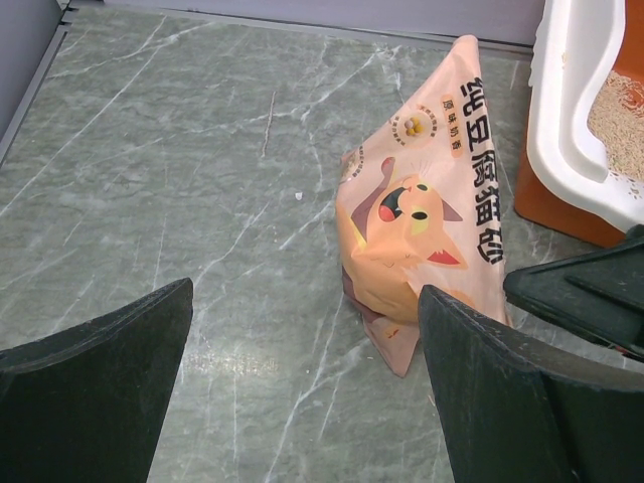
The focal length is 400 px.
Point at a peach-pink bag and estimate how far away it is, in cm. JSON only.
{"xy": [419, 213], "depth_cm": 33.3}
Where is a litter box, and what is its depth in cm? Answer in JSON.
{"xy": [569, 191], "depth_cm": 34.7}
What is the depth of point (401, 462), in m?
0.342
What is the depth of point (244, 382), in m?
0.356
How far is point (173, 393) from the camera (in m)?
0.347
